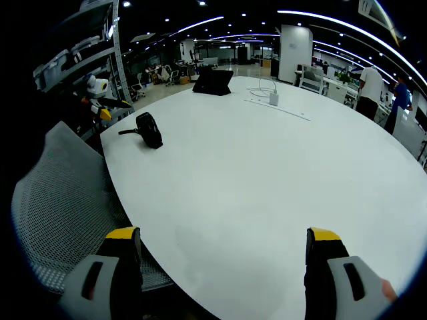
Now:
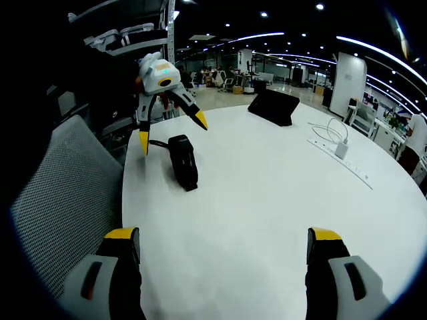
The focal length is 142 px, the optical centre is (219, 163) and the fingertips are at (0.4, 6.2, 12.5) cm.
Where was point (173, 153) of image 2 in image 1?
[141, 127]
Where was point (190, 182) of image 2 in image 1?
[157, 143]
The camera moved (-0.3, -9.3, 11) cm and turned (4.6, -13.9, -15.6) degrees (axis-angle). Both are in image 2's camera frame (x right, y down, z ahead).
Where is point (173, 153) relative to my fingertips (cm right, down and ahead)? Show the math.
Same point in image 1: (141, 127)
Lens distortion: too large to triangulate
Depth by eye ≈ 25.4 cm
Right of the camera ≈ -8.5 cm
Down from the camera ≈ -2.0 cm
Offset = (right, down, depth) - fingertips = (-8.5, -2.0, 25.4) - (0.4, 6.2, 12.5) = (-8.9, -8.2, 12.9) cm
Between the fingers? no
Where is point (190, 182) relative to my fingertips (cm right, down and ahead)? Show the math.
Same point in image 1: (157, 143)
Lens distortion: too large to triangulate
Depth by eye ≈ 26.9 cm
Right of the camera = (x - centre x) · depth / focal length = (190 - 219) · 26.9 / 142 = -5.5 cm
Down from the camera = (y - centre y) · depth / focal length = (182 - 163) · 26.9 / 142 = 3.6 cm
Offset = (right, down, depth) - fingertips = (-5.5, 3.6, 26.9) - (0.4, 6.2, 12.5) = (-5.9, -2.6, 14.4) cm
Between the fingers? no
